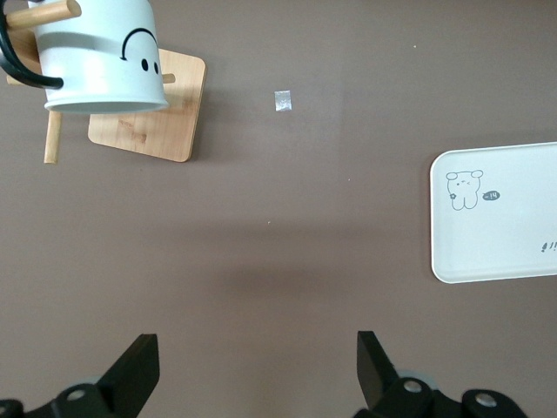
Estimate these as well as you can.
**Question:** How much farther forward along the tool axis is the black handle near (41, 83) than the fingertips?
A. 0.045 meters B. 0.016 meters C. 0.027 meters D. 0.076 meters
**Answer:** D.

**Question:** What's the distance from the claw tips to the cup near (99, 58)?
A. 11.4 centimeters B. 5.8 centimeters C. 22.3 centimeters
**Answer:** C.

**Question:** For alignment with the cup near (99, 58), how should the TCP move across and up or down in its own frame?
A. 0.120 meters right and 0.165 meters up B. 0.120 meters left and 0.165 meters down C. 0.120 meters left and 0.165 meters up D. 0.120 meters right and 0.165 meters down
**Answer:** C.

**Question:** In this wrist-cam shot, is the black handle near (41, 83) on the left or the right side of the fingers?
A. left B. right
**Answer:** A.

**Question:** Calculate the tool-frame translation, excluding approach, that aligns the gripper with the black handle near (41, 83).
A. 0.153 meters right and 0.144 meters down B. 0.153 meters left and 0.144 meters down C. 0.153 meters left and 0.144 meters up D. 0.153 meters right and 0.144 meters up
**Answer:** C.

